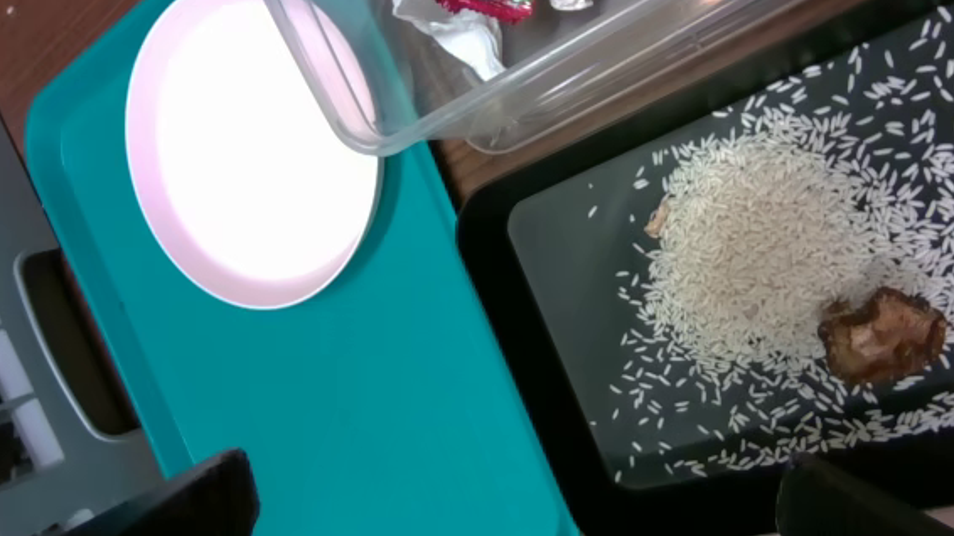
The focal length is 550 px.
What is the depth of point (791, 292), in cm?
24.6
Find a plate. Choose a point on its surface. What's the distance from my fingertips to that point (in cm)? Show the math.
Where the fingertips would meet: at (512, 480), depth ≈ 9.5 cm
Plate: at (250, 147), depth ≈ 33.2 cm
Forward = object depth - fingertip depth = 33.2 - 9.5 = 23.7 cm
Right of the fingertips ≈ -16.1 cm
Down from the fingertips ≈ -11.5 cm
Total distance = √(forward² + right² + down²) = √(23.7² + (-16.1)² + (-11.5)²) = 30.9 cm
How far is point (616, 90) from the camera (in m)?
0.258
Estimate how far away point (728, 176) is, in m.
0.247
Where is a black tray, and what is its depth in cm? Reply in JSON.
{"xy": [531, 302], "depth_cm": 29.2}
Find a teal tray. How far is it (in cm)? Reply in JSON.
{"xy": [368, 418], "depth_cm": 34.5}
